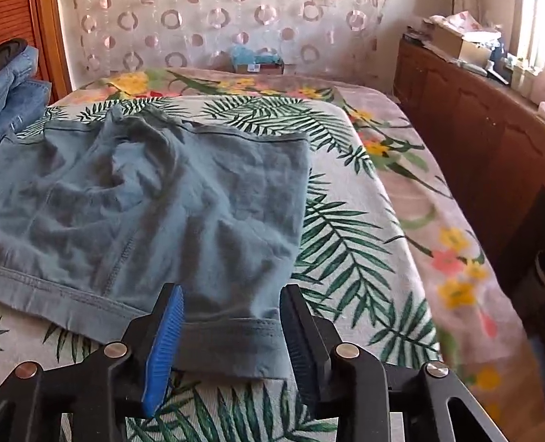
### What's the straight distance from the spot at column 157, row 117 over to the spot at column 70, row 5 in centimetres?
216.5 centimeters.

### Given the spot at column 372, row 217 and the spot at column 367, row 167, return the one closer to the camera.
The spot at column 372, row 217.

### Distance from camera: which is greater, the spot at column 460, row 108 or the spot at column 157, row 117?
The spot at column 460, row 108.

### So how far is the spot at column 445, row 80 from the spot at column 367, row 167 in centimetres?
142.4 centimeters.

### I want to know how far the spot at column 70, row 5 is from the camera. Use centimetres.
145.1 centimeters.

